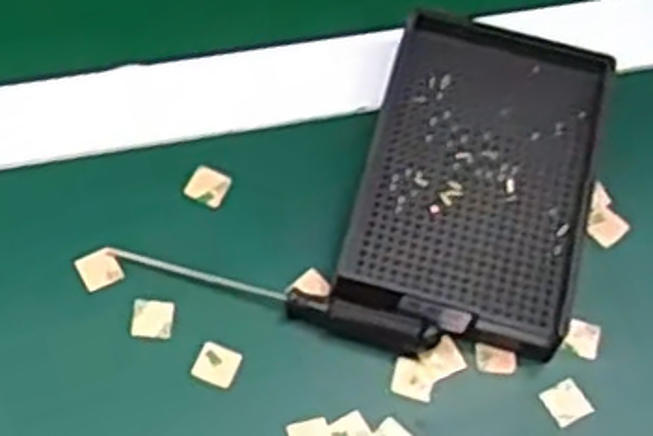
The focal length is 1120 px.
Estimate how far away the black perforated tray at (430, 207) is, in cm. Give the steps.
Opposite edges: (500, 27), (412, 355)
Physical size ≈ 13.8 cm
Size in the image = √((500 - 412)² + (355 - 27)²) = 340 px
Distance = focal length × physical size / size in the image = 1120 × 13.8 / 340 = 45.5 cm
